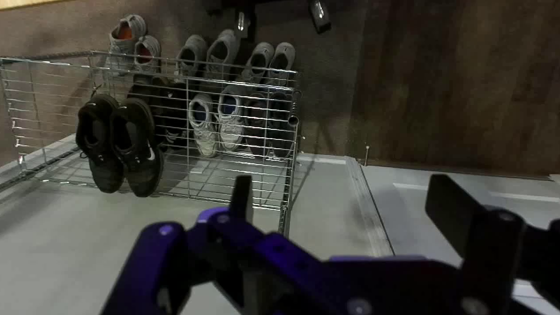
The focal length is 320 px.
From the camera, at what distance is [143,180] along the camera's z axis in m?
1.02

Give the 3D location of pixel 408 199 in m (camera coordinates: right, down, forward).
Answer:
(0.510, 0.167, 1.278)

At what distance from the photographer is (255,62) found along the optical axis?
4.602 feet

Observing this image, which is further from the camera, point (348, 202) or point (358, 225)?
point (348, 202)

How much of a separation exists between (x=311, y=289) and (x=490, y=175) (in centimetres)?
180.4

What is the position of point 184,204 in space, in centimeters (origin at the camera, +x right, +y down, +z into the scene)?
(-33.1, 16.4, 112.7)

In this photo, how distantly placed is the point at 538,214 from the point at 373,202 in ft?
2.12

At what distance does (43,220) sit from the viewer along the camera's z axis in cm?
98.5

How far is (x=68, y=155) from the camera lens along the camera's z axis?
1413 millimetres

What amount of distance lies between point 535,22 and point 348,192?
1072mm

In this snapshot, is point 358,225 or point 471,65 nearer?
point 358,225

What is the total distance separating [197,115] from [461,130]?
4.055 ft

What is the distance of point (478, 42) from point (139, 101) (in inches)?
54.87

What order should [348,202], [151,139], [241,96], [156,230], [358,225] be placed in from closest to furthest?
[156,230]
[151,139]
[358,225]
[348,202]
[241,96]

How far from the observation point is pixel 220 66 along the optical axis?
4.523 ft

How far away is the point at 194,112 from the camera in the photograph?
1.34 m

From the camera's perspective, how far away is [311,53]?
147.2 centimetres

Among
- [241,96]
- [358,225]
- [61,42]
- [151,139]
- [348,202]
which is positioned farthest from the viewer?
[61,42]

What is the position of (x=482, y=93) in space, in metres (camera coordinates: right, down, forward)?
(0.933, -0.296, 1.488)

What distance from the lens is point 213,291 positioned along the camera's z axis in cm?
76.7

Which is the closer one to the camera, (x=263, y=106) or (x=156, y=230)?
(x=156, y=230)

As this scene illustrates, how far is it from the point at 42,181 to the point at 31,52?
75.7cm

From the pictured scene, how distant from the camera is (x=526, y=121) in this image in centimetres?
152.2
